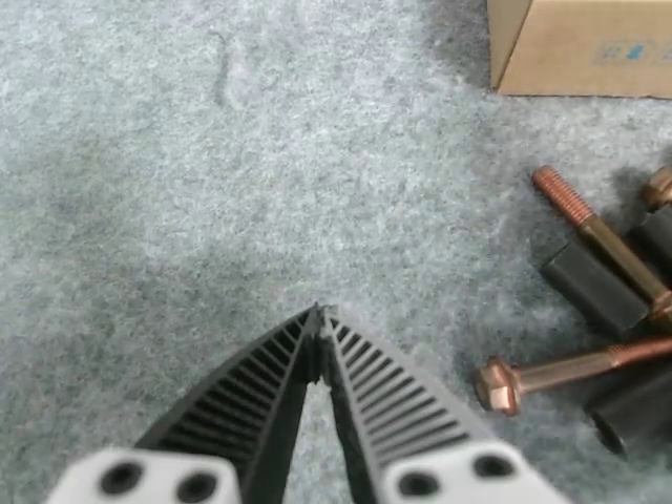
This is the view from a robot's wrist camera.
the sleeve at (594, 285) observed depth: 0.167 m
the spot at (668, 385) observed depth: 0.154 m
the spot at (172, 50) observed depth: 0.233 m
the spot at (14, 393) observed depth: 0.178 m
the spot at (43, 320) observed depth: 0.187 m
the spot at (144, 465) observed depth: 0.072 m
